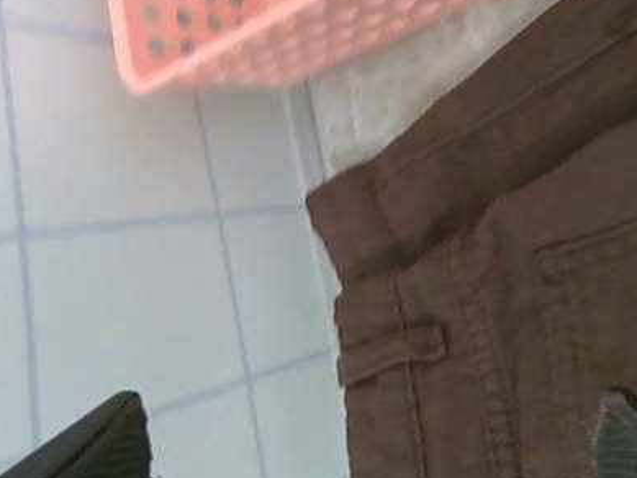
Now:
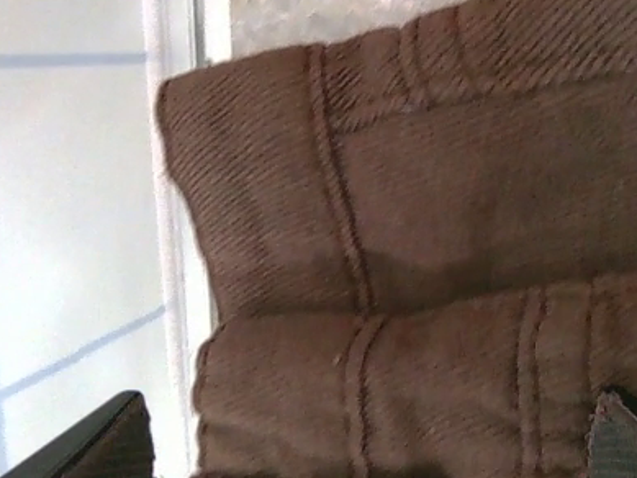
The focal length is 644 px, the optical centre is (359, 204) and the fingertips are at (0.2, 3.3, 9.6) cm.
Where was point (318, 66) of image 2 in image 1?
[363, 170]
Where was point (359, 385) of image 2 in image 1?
[394, 286]
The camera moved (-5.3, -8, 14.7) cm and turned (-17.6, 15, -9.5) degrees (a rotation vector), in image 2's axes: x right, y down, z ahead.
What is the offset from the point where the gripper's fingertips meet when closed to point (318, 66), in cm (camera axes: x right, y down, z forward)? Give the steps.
Same point in image 1: (363, 170)
Lens distortion: small
Without the rotation = (363, 170) rotated by (17.6, -15, 9.5) degrees = (208, -57)
Parallax in y = -57 − 66 = -123 px
Pixels from centre = -57 − 204 = -261 px
Depth = (focal length × move down − pixels from centre × move ahead) ÷ parallax = (644 × (-8) − (-261) × 14.7) ÷ (-123) = (-5152 − (-3836.7)) ÷ (-123) = -1315.3 ÷ (-123) = 10.7 cm
Right of the camera = (x − centre x) × depth ÷ focal length = (318 − 359) × 10.7 ÷ 644 = -0.7 cm
Down from the camera = (y − centre y) × depth ÷ focal length = (66 − 204) × 10.7 ÷ 644 = -2.3 cm
Offset = (right, down, depth) − fingertips = (-0.7, -2.3, 10.7) − (0.2, 3.3, 9.6) = (-0.9, -5.6, 1.1) cm
Between the fingers? no
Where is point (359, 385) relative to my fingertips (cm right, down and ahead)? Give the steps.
Same point in image 1: (394, 286)
Lens distortion: small
Without the rotation = (394, 286) rotated by (17.6, -15, 9.5) degrees = (225, 76)
Parallax in y = 76 − 385 = -309 px
Pixels from centre = 76 − 204 = -128 px
Depth = (focal length × move down − pixels from centre × move ahead) ÷ parallax = (644 × (-8) − (-128) × 14.7) ÷ (-309) = (-5152 − (-1881.6)) ÷ (-309) = -3270.4 ÷ (-309) = 10.6 cm
Right of the camera = (x − centre x) × depth ÷ focal length = (359 − 359) × 10.6 ÷ 644 = 0.0 cm
Down from the camera = (y − centre y) × depth ÷ focal length = (385 − 204) × 10.6 ÷ 644 = 3.0 cm
Offset = (right, down, depth) − fingertips = (0.0, 3.0, 10.6) − (0.2, 3.3, 9.6) = (-0.2, -0.3, 1.0) cm
Between the fingers? maybe
